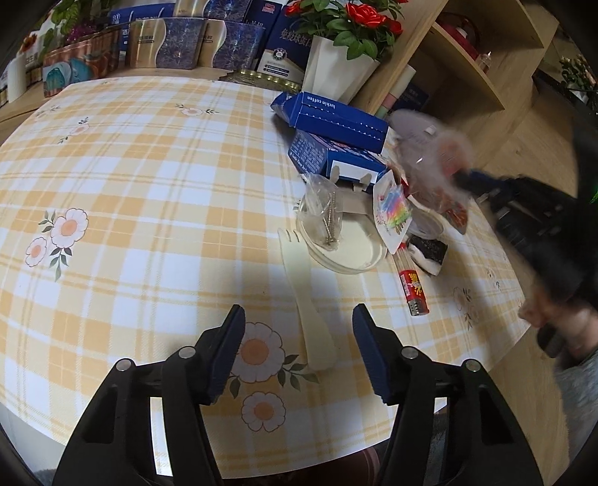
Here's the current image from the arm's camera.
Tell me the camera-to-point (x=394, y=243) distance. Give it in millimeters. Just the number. 215
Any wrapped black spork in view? Nope
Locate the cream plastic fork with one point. (x=304, y=295)
